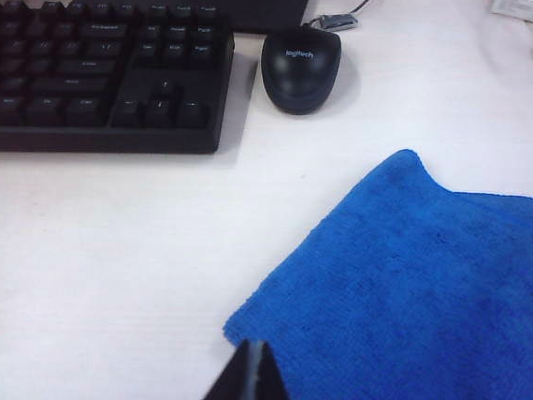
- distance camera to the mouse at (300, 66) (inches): 12.2
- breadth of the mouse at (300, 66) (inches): 2.3
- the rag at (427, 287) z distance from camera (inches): 7.8
